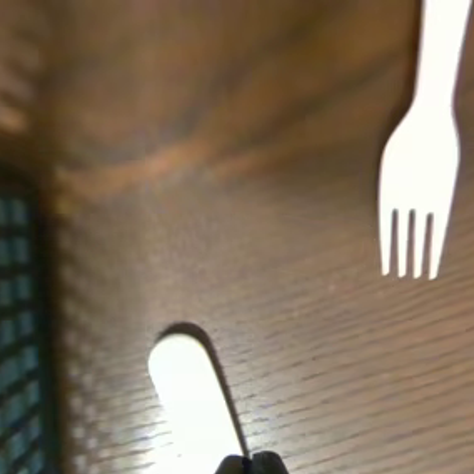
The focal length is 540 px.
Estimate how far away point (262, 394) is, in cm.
20.4
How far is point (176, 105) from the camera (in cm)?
19.1
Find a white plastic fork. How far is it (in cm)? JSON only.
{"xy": [421, 156], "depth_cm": 18.7}
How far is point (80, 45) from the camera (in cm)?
19.0
